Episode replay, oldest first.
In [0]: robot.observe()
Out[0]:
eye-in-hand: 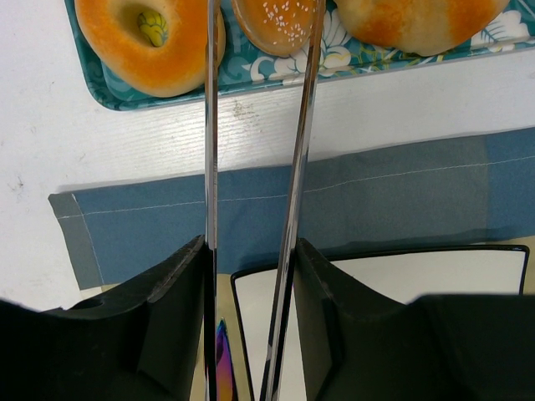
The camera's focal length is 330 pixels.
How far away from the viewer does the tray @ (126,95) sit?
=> It's 0.238 m away.
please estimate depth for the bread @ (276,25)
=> Its depth is about 0.188 m.
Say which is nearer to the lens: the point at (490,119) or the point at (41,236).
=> the point at (490,119)
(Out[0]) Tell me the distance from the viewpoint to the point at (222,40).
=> It's 0.213 m away.
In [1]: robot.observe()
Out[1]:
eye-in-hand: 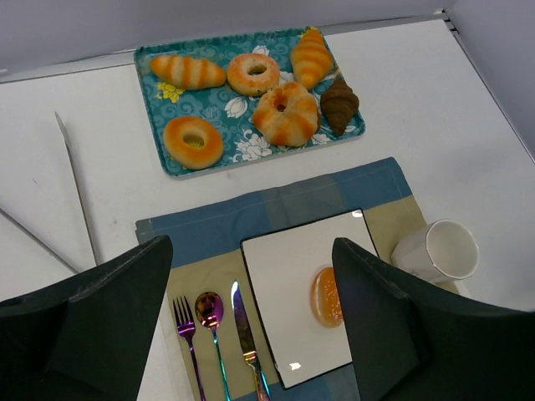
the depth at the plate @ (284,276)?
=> It's about 0.491 m away.
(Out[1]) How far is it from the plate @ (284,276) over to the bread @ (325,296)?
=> Best guess: 0.066 m.
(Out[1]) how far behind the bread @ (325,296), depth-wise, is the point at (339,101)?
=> 0.108 m farther.
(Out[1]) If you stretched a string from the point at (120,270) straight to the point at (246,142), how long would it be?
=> Just about 0.482 m.
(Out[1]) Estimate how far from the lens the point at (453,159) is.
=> Maybe 0.634 m.
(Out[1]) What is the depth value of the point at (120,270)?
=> Close to 0.101 m.
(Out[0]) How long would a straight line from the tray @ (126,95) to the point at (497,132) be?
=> Around 0.268 m, point to point.
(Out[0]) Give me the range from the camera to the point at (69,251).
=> The depth is 0.271 m.
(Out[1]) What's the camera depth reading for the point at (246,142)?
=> 0.565 m, roughly.
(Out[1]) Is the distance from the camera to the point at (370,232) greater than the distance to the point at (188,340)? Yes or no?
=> Yes.
